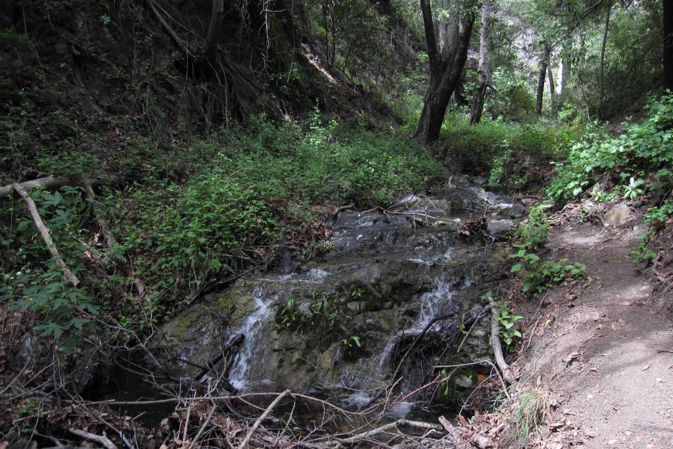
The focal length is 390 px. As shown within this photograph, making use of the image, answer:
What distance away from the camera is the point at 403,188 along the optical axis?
862 cm

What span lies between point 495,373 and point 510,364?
0.55 ft

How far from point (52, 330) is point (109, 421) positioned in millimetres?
988

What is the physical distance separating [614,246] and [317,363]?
12.4 feet

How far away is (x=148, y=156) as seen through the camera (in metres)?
7.56

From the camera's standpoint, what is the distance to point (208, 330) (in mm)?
4855

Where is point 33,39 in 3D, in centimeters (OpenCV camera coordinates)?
(-599, -367, 766)

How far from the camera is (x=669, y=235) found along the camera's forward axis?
392cm

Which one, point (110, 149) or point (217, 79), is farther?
point (217, 79)

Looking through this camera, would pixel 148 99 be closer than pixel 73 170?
No

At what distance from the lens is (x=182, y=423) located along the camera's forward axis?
3.36 metres

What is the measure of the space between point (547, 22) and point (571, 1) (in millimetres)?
1620

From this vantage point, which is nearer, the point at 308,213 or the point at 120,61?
the point at 308,213

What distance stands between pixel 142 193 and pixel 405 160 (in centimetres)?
624

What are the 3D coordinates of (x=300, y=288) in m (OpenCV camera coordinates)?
(-0.51, 0.90, 5.40)

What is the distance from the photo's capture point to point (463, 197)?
8797mm

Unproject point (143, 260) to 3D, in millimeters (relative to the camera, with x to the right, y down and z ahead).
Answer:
(-2702, 506, 5426)

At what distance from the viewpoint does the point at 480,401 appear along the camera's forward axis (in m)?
3.61

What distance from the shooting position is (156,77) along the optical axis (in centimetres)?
938

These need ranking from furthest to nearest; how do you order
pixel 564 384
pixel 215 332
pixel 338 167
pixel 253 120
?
1. pixel 253 120
2. pixel 338 167
3. pixel 215 332
4. pixel 564 384

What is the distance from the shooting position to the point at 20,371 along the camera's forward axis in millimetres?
3537

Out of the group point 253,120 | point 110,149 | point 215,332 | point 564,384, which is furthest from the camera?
point 253,120

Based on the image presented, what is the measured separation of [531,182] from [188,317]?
24.7ft
